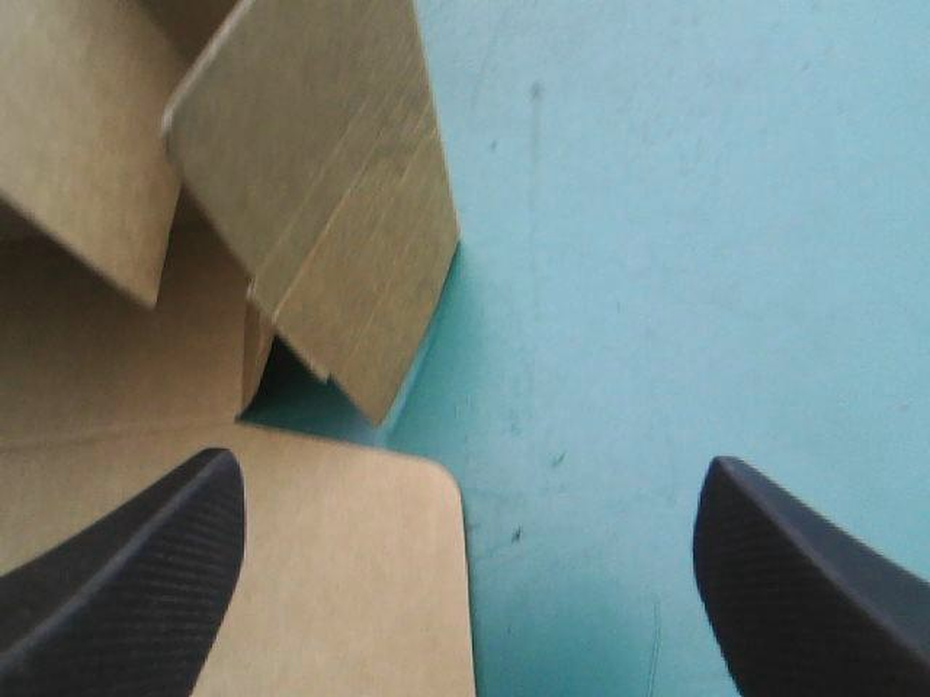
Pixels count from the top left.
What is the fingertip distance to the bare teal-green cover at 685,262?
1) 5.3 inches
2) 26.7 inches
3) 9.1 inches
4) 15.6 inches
3
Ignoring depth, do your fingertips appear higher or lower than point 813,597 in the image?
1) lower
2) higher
2
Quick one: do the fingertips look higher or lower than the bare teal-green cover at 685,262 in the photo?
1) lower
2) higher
1
